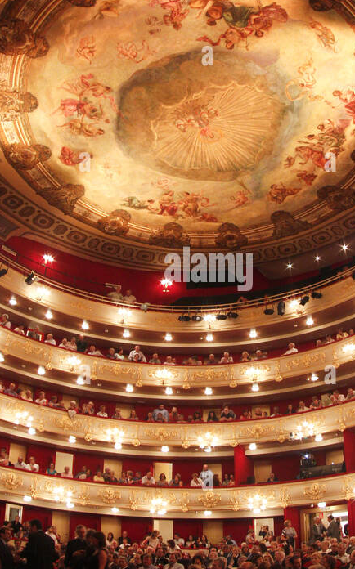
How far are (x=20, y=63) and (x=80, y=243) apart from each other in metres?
8.23

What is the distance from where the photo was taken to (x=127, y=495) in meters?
21.6

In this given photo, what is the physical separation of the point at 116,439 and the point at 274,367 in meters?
6.19

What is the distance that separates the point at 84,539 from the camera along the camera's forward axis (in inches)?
363

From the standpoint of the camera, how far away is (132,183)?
22.1 metres

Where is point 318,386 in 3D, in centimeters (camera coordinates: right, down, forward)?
(491, 355, 2246)

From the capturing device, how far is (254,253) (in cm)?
2533

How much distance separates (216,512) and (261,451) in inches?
101

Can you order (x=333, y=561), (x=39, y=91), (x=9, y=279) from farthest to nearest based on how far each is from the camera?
(x=9, y=279) → (x=39, y=91) → (x=333, y=561)

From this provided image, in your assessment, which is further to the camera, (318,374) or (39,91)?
(318,374)

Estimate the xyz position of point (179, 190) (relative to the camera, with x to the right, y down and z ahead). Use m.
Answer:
(0.08, -3.20, 22.45)

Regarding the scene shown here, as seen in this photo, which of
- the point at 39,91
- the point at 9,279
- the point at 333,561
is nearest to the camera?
the point at 333,561

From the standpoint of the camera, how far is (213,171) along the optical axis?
2163 cm

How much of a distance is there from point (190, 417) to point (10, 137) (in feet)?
39.1

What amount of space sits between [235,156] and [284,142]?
1646 millimetres

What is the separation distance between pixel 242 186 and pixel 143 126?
4191 millimetres

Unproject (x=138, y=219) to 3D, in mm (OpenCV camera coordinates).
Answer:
(-1383, -2327, 23769)

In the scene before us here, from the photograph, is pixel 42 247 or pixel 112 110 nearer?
pixel 112 110

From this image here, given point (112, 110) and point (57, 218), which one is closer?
point (112, 110)

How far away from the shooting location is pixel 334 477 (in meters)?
19.9

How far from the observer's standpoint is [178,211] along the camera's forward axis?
2346cm

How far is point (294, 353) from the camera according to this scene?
23.3 m

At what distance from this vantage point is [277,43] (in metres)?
17.3
